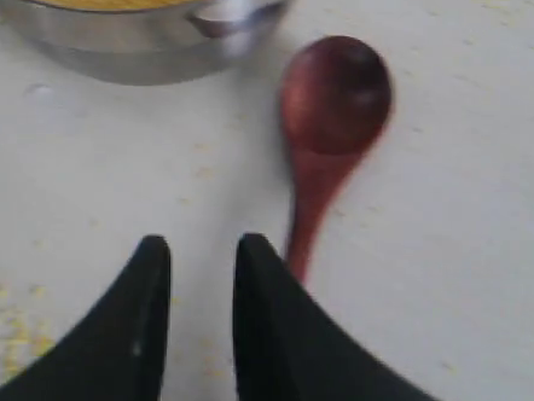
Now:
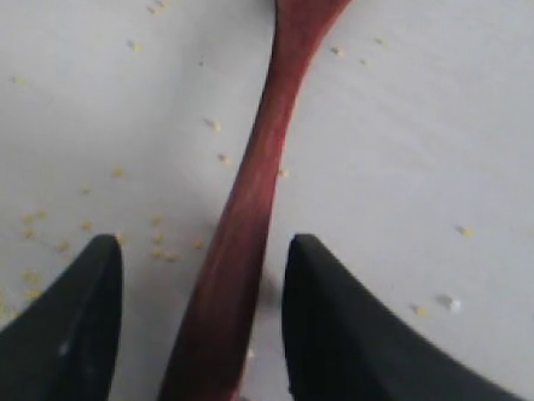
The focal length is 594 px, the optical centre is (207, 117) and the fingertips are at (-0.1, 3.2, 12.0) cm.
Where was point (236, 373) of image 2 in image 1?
out of view
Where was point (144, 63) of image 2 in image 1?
[193, 214]
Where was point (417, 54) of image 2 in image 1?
[403, 222]
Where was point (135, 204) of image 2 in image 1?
[187, 328]
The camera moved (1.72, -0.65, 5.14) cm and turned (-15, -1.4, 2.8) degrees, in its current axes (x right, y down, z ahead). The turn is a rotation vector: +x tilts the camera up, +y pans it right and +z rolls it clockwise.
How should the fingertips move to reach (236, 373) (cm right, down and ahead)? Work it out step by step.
Match in image 1: out of view, so can't triangulate
Depth ≈ 11.9 cm
Right of the camera = (x - centre x) · depth / focal length = (236 - 207) · 11.9 / 594 = 0.6 cm
Down from the camera = (y - centre y) · depth / focal length = (373 - 117) · 11.9 / 594 = 5.1 cm
Offset = (right, down, depth) - fingertips = (0.6, 5.1, 11.9) - (-0.1, 3.2, 12.0) = (0.7, 1.9, -0.1) cm
Between the fingers? maybe
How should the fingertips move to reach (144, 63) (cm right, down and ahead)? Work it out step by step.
Match in image 1: (193, 214)
Lens distortion: small
Corrected for the turn = (193, 214) rotated by (15, 1.4, -2.8) degrees = (209, 58)
Shift in x = 209 - 144 = 65 px
Pixels from centre = 209 - 207 = 2 px
Depth = (focal length · move right - pixels from centre · move ahead) / shift = (594 · 1.72 - 2 · 5.14) / 65 = (1021.68 - 10.28) / 65 = 1011.4 / 65 = 15.6 cm
Right of the camera = (x - centre x) · depth / focal length = (144 - 207) · 15.6 / 594 = -1.7 cm
Down from the camera = (y - centre y) · depth / focal length = (63 - 117) · 15.6 / 594 = -1.4 cm
Offset = (right, down, depth) - fingertips = (-1.7, -1.4, 15.6) - (-0.1, 3.2, 12.0) = (-1.6, -4.6, 3.6) cm
Between the fingers? no
